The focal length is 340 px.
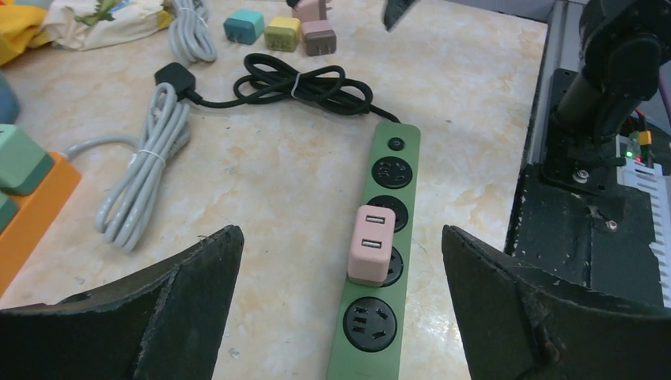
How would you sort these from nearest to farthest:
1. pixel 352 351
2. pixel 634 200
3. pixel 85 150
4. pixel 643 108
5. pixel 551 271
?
1. pixel 352 351
2. pixel 551 271
3. pixel 634 200
4. pixel 85 150
5. pixel 643 108

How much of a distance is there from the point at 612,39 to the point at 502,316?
0.304 metres

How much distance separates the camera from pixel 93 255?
0.946 ft

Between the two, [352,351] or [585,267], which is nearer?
[352,351]

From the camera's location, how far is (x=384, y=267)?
0.215m

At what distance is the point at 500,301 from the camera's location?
0.094 m

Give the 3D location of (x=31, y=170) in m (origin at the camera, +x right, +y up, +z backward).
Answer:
(-0.260, 0.016, -0.284)

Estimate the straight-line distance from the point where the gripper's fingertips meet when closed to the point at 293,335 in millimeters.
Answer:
143

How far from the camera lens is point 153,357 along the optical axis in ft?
0.263

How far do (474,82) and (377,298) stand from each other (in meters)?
0.322

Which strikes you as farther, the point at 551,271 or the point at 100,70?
the point at 100,70

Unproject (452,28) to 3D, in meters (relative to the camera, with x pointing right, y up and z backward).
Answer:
(0.167, 0.242, -0.509)

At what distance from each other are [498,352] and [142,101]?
1.450ft

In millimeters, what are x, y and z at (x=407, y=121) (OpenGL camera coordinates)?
(75, 78, -391)

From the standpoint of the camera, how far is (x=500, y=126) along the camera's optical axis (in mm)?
390

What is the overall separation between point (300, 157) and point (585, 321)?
31.3 centimetres

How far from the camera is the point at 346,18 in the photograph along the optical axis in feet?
1.713

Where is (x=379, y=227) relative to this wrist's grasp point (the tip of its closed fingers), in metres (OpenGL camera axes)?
(0.025, -0.005, -0.072)

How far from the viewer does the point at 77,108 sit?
1.290ft

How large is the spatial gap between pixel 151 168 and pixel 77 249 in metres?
0.092

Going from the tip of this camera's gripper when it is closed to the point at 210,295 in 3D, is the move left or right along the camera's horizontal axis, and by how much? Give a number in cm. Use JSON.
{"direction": "left", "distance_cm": 4.4}

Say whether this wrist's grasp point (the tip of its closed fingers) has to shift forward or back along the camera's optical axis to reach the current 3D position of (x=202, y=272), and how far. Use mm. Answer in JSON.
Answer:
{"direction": "back", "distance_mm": 42}

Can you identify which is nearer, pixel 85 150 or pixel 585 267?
pixel 585 267

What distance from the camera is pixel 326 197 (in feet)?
1.077

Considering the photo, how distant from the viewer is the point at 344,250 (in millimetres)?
296

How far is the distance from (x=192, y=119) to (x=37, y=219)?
0.170m

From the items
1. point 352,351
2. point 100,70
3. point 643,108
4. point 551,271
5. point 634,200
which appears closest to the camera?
point 352,351
